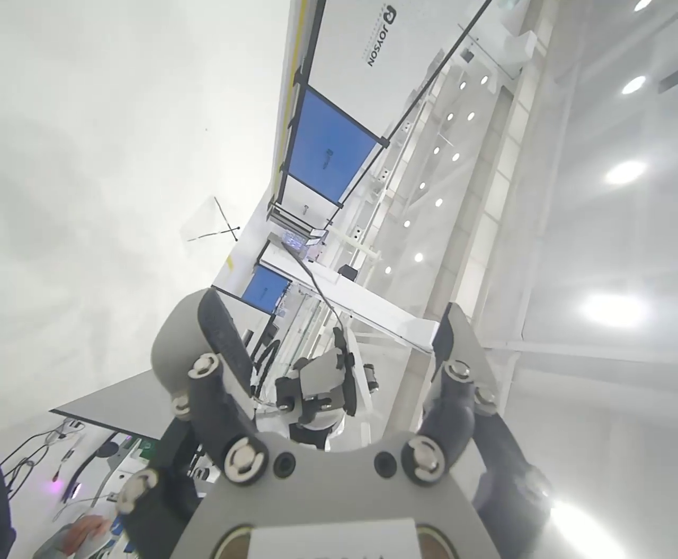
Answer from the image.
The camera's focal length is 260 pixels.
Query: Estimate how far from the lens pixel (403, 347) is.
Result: Around 4953 mm
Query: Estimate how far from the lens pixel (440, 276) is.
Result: Around 5008 mm
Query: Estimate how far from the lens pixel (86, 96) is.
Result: Around 146 mm
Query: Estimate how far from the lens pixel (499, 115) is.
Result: Around 5302 mm
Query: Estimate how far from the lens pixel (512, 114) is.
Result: Around 4717 mm
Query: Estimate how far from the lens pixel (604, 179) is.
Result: Around 3395 mm
